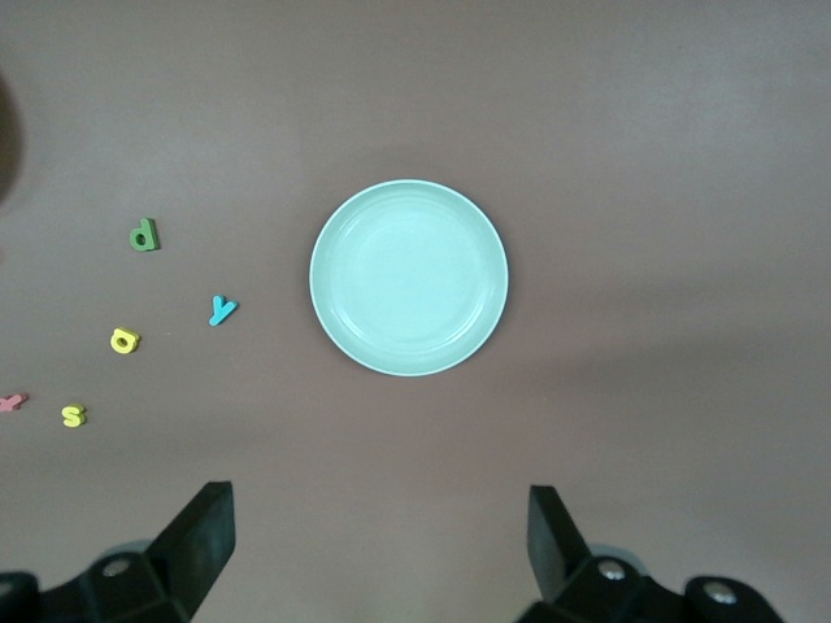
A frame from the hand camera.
- The blue plate at 408,275 - up or down from the gripper axis in the wrist image?
- Up
- Along the approach axis only, how far from the fingertips to the blue plate at 408,275?
- 14.5 inches
